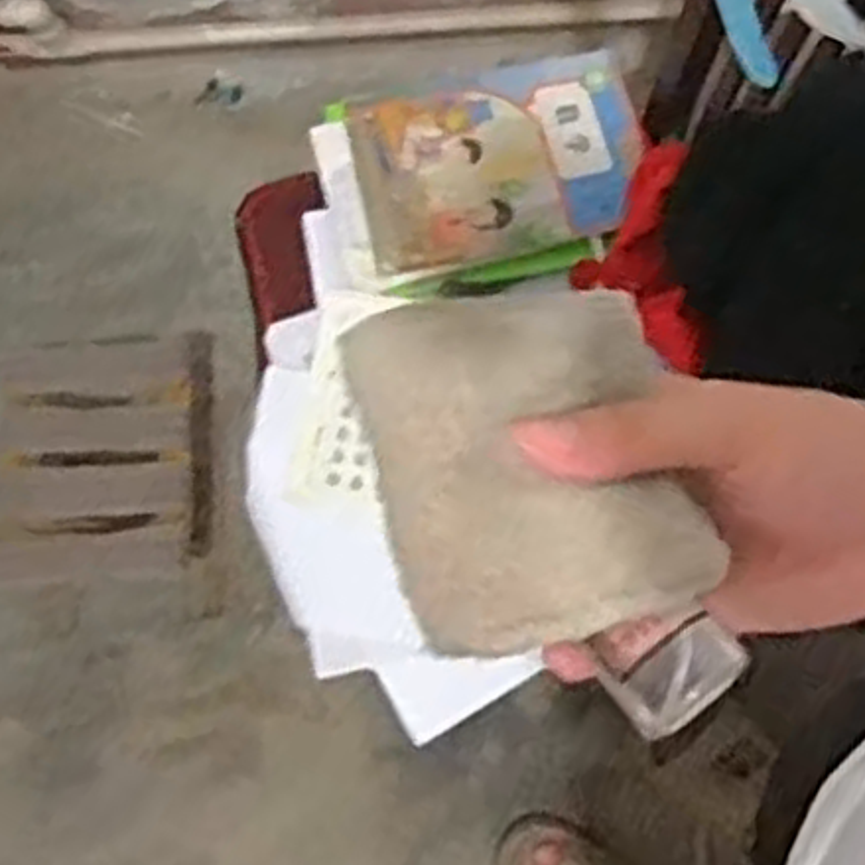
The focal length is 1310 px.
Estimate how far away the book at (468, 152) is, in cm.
119.2
